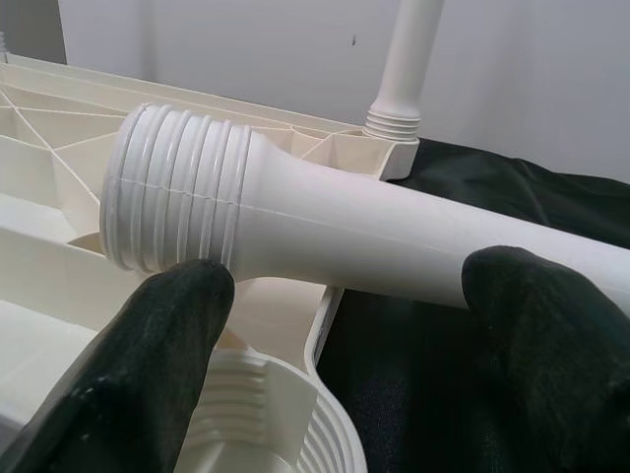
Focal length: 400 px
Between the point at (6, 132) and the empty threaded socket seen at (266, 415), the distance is 10.9 inches.
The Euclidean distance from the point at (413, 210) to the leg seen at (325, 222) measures 1.1 inches.
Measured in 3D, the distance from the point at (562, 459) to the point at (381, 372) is 3.6 inches.
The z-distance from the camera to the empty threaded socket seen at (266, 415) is 4.2 inches.
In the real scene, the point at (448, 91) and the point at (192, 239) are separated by 20.2 inches, point to point.
